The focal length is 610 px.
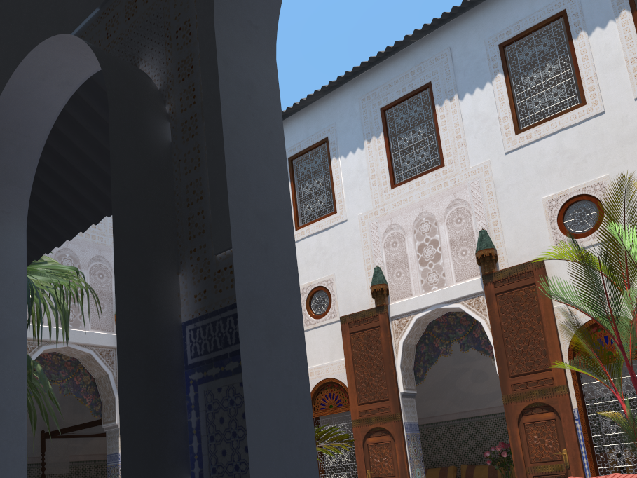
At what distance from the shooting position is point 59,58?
5.15ft

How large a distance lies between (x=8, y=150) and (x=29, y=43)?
0.40 meters

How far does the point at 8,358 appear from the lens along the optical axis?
1.56 meters

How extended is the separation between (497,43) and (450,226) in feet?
5.94

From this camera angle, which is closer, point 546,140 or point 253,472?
point 253,472

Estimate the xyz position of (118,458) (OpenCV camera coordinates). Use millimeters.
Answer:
(-2044, 2208, 5969)

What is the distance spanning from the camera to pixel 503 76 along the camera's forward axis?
20.4 feet

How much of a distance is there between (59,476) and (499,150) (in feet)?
23.0

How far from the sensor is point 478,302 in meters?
5.79

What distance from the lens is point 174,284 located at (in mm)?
1227

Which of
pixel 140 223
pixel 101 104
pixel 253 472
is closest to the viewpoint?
pixel 253 472

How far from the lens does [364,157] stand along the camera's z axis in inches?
280

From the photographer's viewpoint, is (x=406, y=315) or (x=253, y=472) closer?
(x=253, y=472)

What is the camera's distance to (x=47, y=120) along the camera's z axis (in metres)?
1.72

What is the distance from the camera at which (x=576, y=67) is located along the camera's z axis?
18.9ft

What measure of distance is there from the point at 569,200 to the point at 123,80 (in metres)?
4.91

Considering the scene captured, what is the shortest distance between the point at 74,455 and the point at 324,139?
5.57 meters

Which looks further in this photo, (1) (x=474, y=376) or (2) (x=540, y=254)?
(1) (x=474, y=376)

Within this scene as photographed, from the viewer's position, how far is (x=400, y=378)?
613 cm

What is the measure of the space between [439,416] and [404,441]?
251cm

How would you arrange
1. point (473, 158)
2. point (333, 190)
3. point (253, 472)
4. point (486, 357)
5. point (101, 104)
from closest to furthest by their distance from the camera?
point (253, 472) → point (101, 104) → point (473, 158) → point (333, 190) → point (486, 357)

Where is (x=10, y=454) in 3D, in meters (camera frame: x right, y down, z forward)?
(-0.77, 0.53, 1.47)

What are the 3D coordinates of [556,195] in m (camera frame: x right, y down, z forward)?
(2.10, -0.37, 5.58)
